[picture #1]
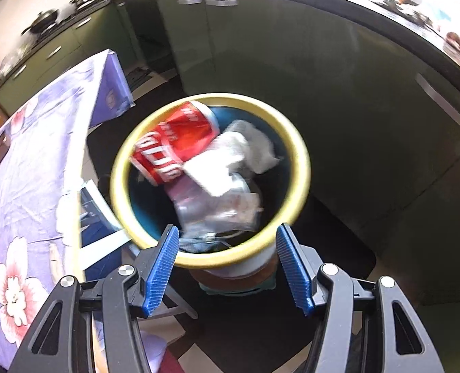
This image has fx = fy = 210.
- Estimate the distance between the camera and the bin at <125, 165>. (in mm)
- ~245 mm
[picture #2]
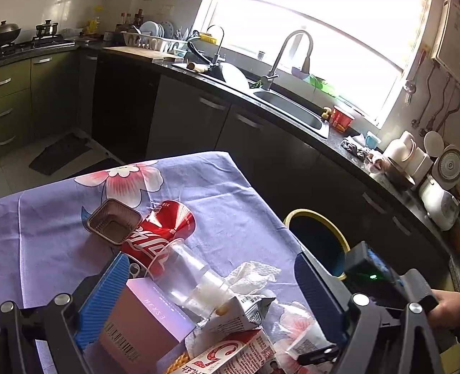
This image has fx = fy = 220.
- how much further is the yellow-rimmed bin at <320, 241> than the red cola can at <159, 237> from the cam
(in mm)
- ~382 mm
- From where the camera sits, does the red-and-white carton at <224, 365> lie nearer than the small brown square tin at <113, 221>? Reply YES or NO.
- YES
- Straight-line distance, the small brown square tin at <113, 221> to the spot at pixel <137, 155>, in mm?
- ~1065 mm
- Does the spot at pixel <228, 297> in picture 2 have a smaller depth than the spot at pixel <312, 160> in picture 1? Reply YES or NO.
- YES
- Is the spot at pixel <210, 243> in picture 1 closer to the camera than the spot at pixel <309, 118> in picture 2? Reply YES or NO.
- YES
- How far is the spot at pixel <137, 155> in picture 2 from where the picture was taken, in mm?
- ~1268 mm
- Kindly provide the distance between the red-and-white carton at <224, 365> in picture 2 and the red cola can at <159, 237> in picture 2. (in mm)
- ~160 mm
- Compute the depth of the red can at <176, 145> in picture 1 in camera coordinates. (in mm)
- ~249 mm
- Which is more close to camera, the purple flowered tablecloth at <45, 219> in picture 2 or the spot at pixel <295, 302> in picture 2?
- The purple flowered tablecloth at <45, 219> in picture 2
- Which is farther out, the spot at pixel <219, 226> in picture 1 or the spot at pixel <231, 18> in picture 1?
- The spot at pixel <231, 18> in picture 1
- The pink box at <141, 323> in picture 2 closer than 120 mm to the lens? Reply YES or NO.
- NO
